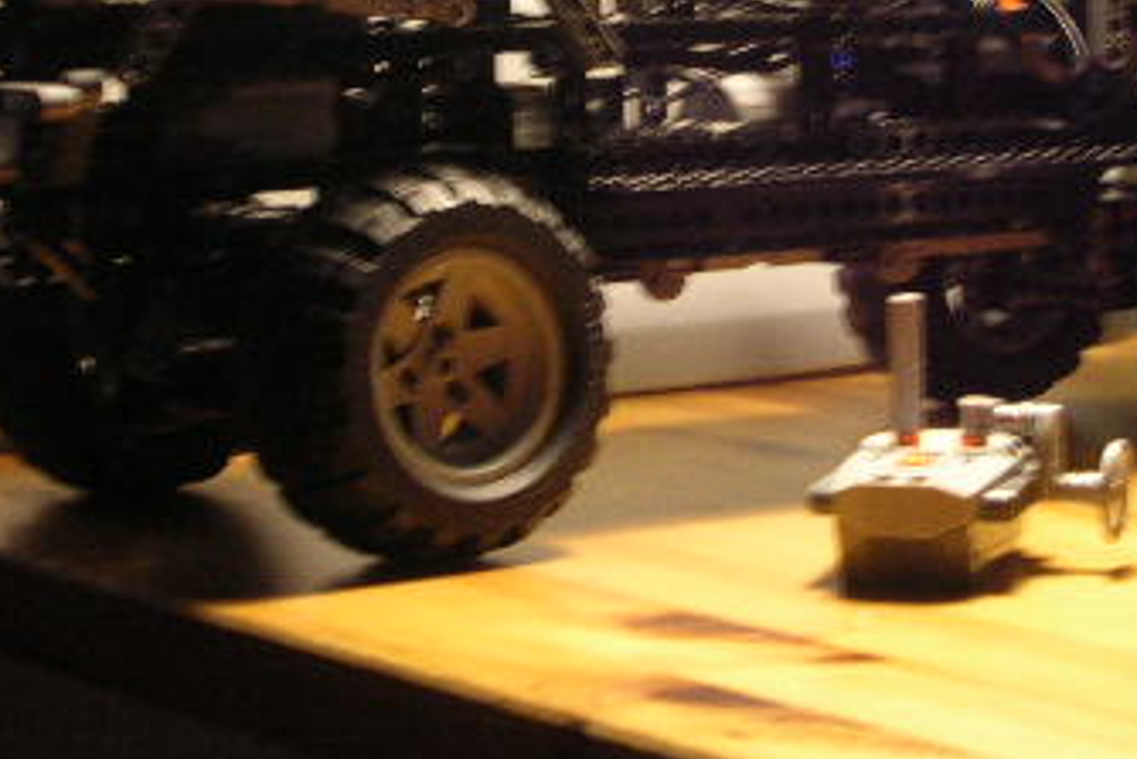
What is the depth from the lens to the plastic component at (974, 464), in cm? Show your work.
Opposite edges: (807, 491), (1133, 491)
True span parallel to the image plane ≈ 7.8 cm
Span in pixels = 1133 - 807 = 326 px
Focal length ≈ 3900 px
Distance from the camera = focal length × true span / span in pixels = 3900 × 7.8 / 326 = 93.3 cm
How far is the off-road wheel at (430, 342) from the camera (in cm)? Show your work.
Opposite edges: (432, 166), (430, 568)
True span parallel to the image plane ≈ 9.6 cm
Span in pixels = √((432 - 430)² + (568 - 166)²) = 402 px
Distance from the camera = focal length × true span / span in pixels = 3900 × 9.6 / 402 = 93.1 cm
